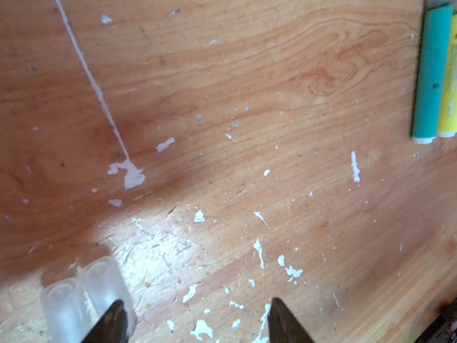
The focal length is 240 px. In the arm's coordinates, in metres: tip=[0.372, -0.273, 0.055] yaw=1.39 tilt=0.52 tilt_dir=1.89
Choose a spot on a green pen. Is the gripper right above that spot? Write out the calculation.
Green pen: pixel (434, 76)
Spot straight below the gripper: (157, 261)
Offset right in the picture ≈ 0.228 m
Offset up in the picture ≈ 0.100 m
Picture right, in the arm's axes = (cos(yaw), sin(yaw)) = (cos(1.39), sin(1.39)) = (0.180, 0.984)
Picture up, in the arm's axes = (-sin(yaw), cos(yaw)) = (-0.984, 0.180)
Move = offset right × picture right + offset up × picture up = 0.228 × (0.180, 0.984) + 0.100 × (-0.984, 0.180) = (-0.057, 0.242) m
Target = tip + move = (0.372, -0.273) + (-0.057, 0.242) = (0.315, -0.031) m
Length of the move = √((-0.057)² + 0.242²) = 0.249 m
Lined up (within 0.02 m)? 0.249 ≥ 0.02, so no
